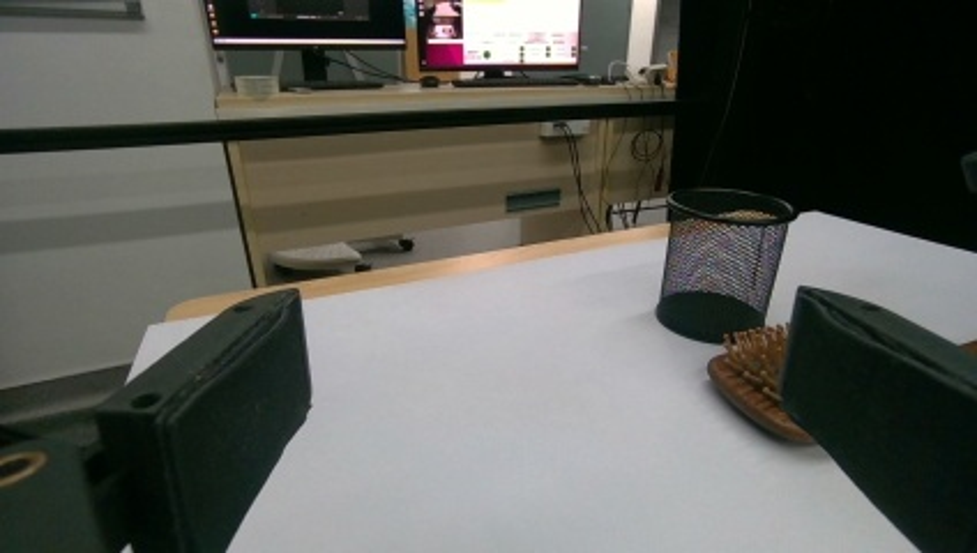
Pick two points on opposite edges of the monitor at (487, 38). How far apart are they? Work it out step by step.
Physical size: about 60.2 cm
Edge pixels: (418, 38), (579, 38)
Size in pixels = 579 - 418 = 161 px
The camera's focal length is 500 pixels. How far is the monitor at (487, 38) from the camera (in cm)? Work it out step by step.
Distance from the camera = focal length * physical size / size in pixels = 500 * 60.2 / 161 = 187.0 cm
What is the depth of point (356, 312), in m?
0.43
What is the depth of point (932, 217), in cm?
119.8
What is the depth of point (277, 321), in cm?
8.0
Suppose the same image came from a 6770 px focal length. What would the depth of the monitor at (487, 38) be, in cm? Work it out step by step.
Distance from the camera = focal length * physical size / size in pixels = 6770 * 60.2 / 161 = 2531.4 cm
